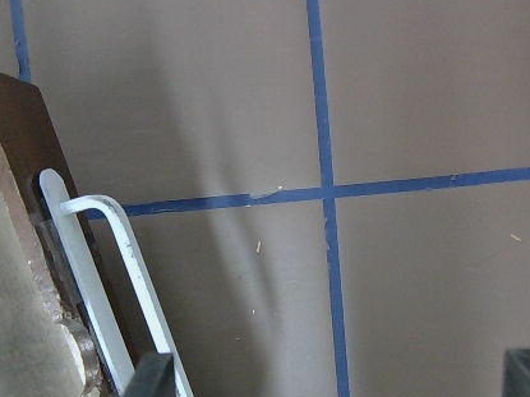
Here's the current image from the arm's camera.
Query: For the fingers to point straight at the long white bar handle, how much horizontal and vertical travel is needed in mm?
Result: 151 millimeters left and 9 millimeters up
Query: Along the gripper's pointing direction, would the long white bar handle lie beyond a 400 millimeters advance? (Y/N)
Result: N
